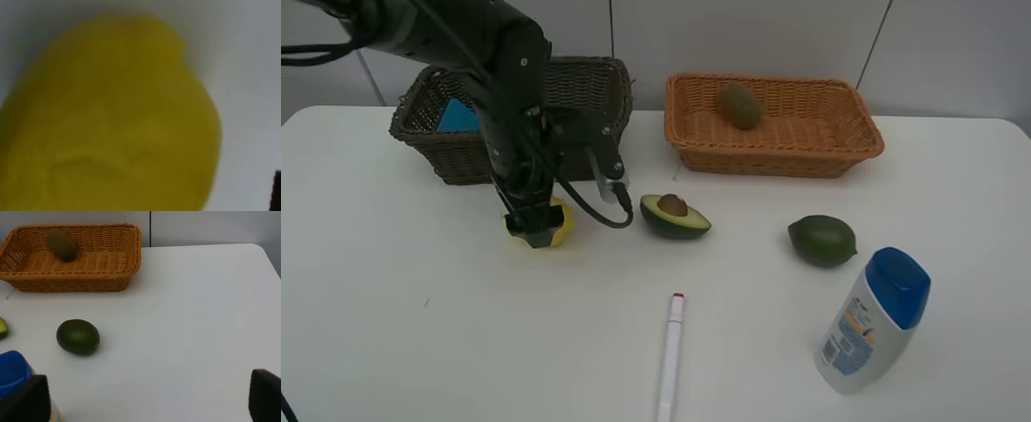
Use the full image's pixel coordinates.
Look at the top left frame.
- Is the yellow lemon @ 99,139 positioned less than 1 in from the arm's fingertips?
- yes
